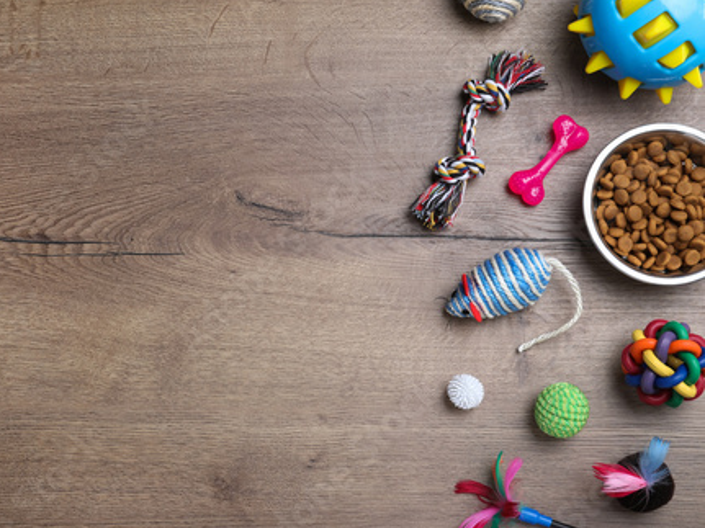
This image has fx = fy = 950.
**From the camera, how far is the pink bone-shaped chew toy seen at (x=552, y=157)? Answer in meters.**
0.711 m.

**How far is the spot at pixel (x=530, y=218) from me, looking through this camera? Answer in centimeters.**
72.3 cm.

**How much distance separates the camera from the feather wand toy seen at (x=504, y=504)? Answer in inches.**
27.8 in.

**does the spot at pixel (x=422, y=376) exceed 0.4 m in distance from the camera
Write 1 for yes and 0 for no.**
1

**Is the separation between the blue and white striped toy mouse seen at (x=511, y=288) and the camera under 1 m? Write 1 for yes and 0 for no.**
1

